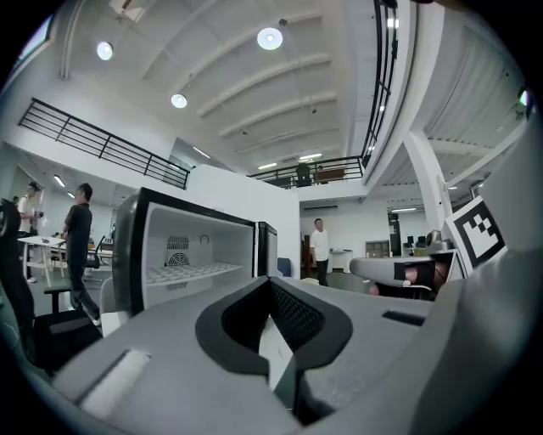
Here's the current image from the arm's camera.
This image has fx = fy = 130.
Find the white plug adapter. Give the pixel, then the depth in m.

Not visible

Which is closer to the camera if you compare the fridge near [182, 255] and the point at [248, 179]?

The fridge near [182, 255]

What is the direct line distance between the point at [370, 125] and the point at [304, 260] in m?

3.93 m

